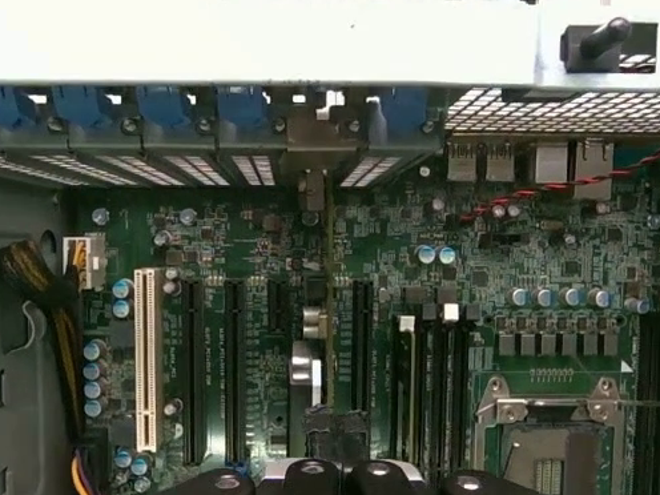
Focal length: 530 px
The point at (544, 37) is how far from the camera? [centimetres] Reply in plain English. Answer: Along the camera's viewing axis, the point at (544, 37) is 10.8 centimetres out.
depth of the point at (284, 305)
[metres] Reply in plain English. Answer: From the lens, the point at (284, 305) is about 0.249 metres away.
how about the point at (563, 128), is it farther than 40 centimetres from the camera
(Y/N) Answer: N
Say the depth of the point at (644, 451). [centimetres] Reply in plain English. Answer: The point at (644, 451) lies at roughly 26.5 centimetres from the camera.
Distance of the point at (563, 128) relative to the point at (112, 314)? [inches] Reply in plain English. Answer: Measured in 3D, the distance from the point at (112, 314) to the point at (563, 128) is 8.5 inches.
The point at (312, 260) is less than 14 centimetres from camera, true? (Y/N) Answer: N
